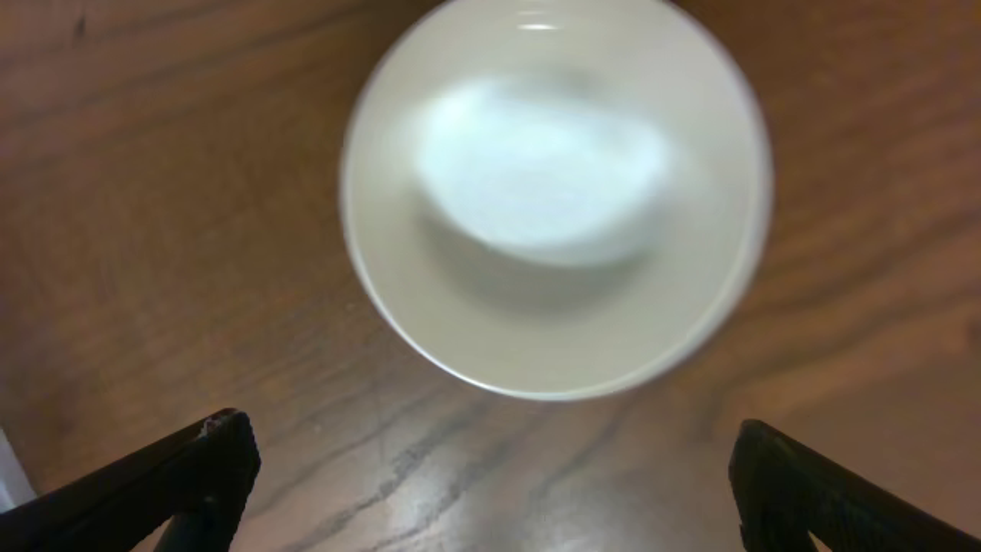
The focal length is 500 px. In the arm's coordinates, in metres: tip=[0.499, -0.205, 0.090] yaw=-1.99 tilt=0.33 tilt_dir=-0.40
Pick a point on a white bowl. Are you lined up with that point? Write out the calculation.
White bowl: at (557, 307)
Spot straight below the gripper: (488, 359)
Error right in the image ≈ 0.024 m
Error up in the image ≈ 0.014 m
Image right, in the arm's axes = (cos(yaw), sin(yaw)) = (cos(-1.99), sin(-1.99)) = (-0.407, -0.913)
Image up, in the arm's axes = (-sin(yaw), cos(yaw)) = (0.913, -0.407)
Move = error right * image right + error up * image up = 0.024 * (-0.407, -0.913) + 0.014 * (0.913, -0.407) = (0.003, -0.028) m
New position = tip + move = (0.499, -0.205) + (0.003, -0.028) = (0.502, -0.233) m
Length of the move = sqrt(0.003^2 + (-0.028)^2) = 0.028 m
Lined up (within 0.02 m)? 0.028 >= 0.02, so no
